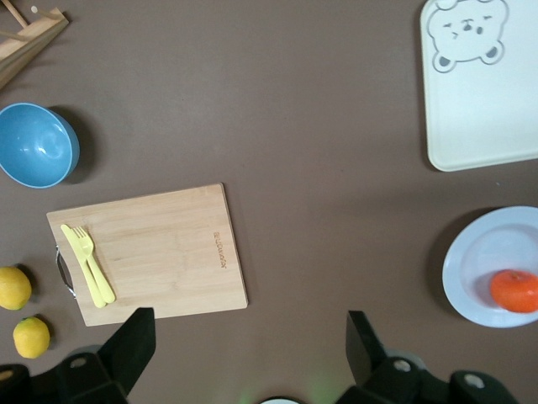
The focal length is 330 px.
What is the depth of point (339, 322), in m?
0.622
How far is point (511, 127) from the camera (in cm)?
51.6
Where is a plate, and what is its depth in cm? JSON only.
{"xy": [499, 241], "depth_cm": 55.7}
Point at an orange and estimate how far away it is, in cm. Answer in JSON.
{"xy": [513, 288], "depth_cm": 52.5}
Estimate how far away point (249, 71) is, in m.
0.520
